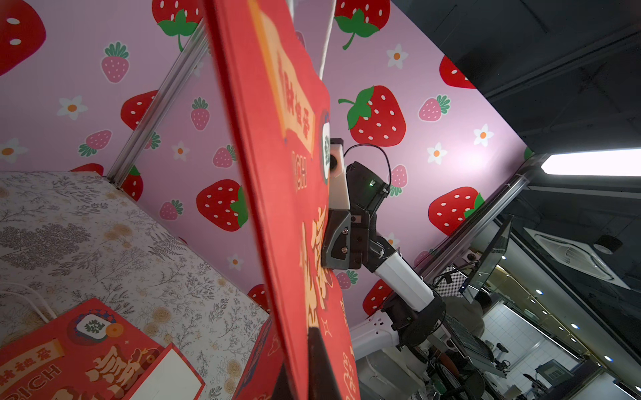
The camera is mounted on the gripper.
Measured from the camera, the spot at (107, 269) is 19.1 inches away.
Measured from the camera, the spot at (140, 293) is 19.5 inches away.
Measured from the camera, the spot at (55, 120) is 19.9 inches away.
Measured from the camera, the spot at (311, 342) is 3.1 inches away.
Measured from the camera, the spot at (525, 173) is 25.1 inches away.
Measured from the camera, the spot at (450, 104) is 25.1 inches away.
